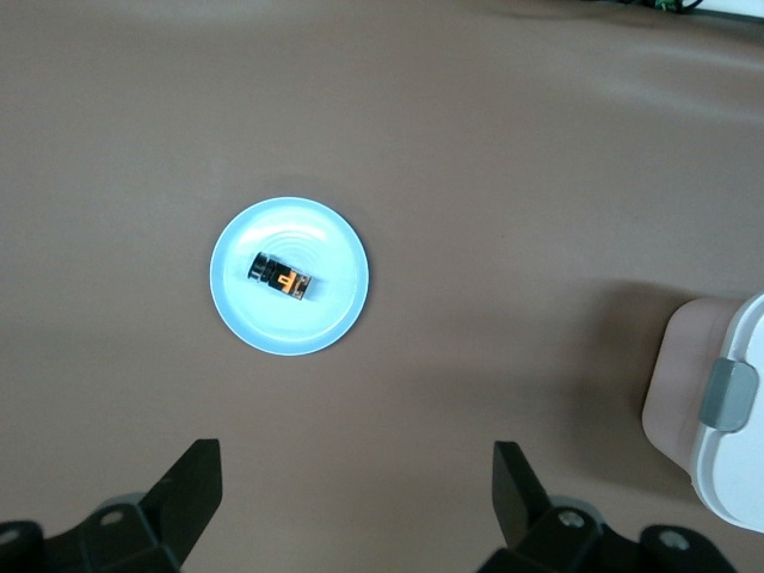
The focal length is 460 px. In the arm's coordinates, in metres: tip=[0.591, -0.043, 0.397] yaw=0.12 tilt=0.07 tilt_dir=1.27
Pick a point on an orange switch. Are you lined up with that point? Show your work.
Orange switch: pixel (282, 279)
Going straight down, the gripper lands at: (368, 335)
Gap right in the picture: about -0.094 m
Gap up in the picture: about 0.071 m
Picture right, in the arm's axes = (cos(yaw), sin(yaw)) = (cos(0.12), sin(0.12)) = (0.993, 0.120)
Picture up, in the arm's axes = (-sin(yaw), cos(yaw)) = (-0.120, 0.993)
Move = gap right * picture right + gap up * picture up = -0.094 * (0.993, 0.120) + 0.071 * (-0.120, 0.993) = (-0.102, 0.059) m
Goal = tip + move = (0.591, -0.043) + (-0.102, 0.059) = (0.489, 0.016) m
Length of the move = sqrt((-0.102)^2 + 0.059^2) = 0.118 m
Lined up (within 0.02 m)? 0.118 >= 0.02, so no
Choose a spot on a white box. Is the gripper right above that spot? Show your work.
White box: pixel (727, 417)
Going straight down, the gripper lands at: (368, 335)
Gap right in the picture: about 0.328 m
Gap up in the picture: about -0.066 m
Picture right, in the arm's axes = (cos(yaw), sin(yaw)) = (cos(0.12), sin(0.12)) = (0.993, 0.120)
Picture up, in the arm's axes = (-sin(yaw), cos(yaw)) = (-0.120, 0.993)
Move = gap right * picture right + gap up * picture up = 0.328 * (0.993, 0.120) + (-0.066) * (-0.120, 0.993) = (0.334, -0.026) m
Goal = tip + move = (0.591, -0.043) + (0.334, -0.026) = (0.925, -0.069) m
Length of the move = sqrt(0.334^2 + (-0.026)^2) = 0.335 m
Lined up (within 0.02 m)? 0.335 >= 0.02, so no
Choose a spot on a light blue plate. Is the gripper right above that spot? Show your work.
Light blue plate: pixel (287, 334)
Going straight down, the gripper lands at: (368, 335)
Gap right in the picture: about -0.098 m
Gap up in the picture: about 0.005 m
Picture right, in the arm's axes = (cos(yaw), sin(yaw)) = (cos(0.12), sin(0.12)) = (0.993, 0.120)
Picture up, in the arm's axes = (-sin(yaw), cos(yaw)) = (-0.120, 0.993)
Move = gap right * picture right + gap up * picture up = -0.098 * (0.993, 0.120) + 0.005 * (-0.120, 0.993) = (-0.098, -0.007) m
Goal = tip + move = (0.591, -0.043) + (-0.098, -0.007) = (0.493, -0.050) m
Length of the move = sqrt((-0.098)^2 + (-0.007)^2) = 0.098 m
Lined up (within 0.02 m)? 0.098 >= 0.02, so no
